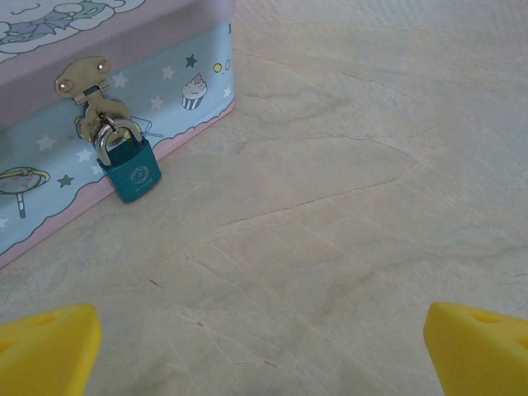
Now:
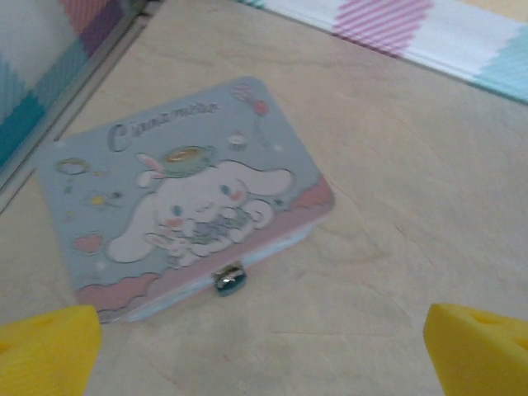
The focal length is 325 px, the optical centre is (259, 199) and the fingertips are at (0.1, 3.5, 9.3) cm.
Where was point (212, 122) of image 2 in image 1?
out of view
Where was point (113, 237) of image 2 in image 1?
out of view
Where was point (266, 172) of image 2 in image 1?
out of view
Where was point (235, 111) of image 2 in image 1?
out of view
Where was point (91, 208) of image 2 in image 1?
out of view
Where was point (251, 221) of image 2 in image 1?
[108, 8]
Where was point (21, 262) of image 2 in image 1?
out of view
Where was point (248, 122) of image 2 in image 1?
out of view
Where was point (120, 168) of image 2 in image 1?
out of view
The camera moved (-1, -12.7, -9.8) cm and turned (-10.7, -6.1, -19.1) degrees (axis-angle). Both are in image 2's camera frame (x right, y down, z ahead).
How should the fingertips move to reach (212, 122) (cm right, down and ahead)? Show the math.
Match in image 1: out of view, so can't triangulate
Depth ≈ 23.8 cm
Right of the camera = (x - centre x) × depth / focal length = (212 - 259) × 23.8 / 325 = -3.4 cm
Down from the camera = (y - centre y) × depth / focal length = (122 - 199) × 23.8 / 325 = -5.6 cm
Offset = (right, down, depth) - fingertips = (-3.4, -5.6, 23.8) - (0.1, 3.5, 9.3) = (-3.5, -9.1, 14.5) cm
Is that point where the fingertips would close? no
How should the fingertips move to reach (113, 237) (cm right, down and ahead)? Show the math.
Match in image 1: out of view, so can't triangulate
Depth ≈ 20.0 cm
Right of the camera = (x - centre x) × depth / focal length = (113 - 259) × 20.0 / 325 = -9.0 cm
Down from the camera = (y - centre y) × depth / focal length = (237 - 199) × 20.0 / 325 = 2.3 cm
Offset = (right, down, depth) - fingertips = (-9.0, 2.3, 20.0) - (0.1, 3.5, 9.3) = (-9.1, -1.2, 10.7) cm
Is that point where the fingertips would close? no
